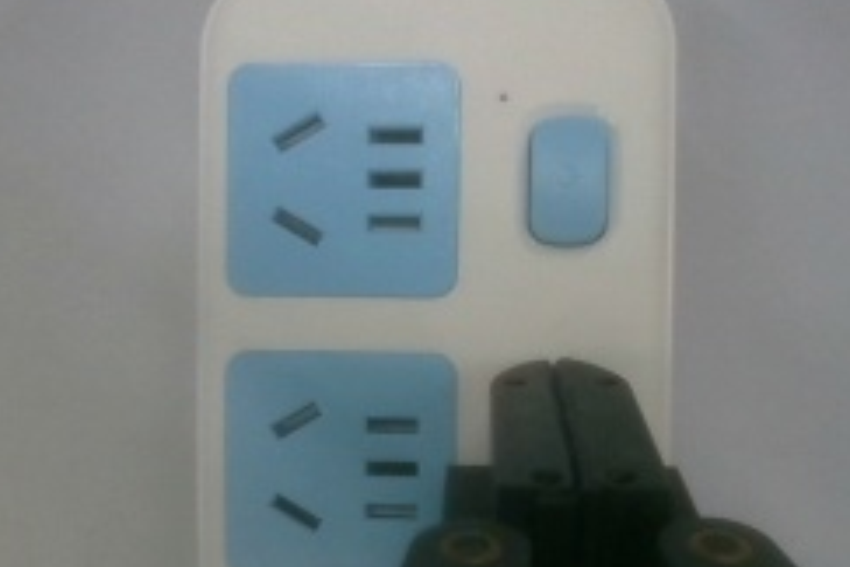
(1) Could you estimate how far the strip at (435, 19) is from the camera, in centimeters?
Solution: Roughly 11.0 centimeters from the viewpoint.
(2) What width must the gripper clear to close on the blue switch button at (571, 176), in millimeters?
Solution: Close to 11 millimeters.
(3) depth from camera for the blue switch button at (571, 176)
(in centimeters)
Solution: Around 10.8 centimeters.
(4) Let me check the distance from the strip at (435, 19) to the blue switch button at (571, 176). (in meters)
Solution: Around 0.030 meters.
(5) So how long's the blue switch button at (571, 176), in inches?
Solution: I'd say 0.7 inches.
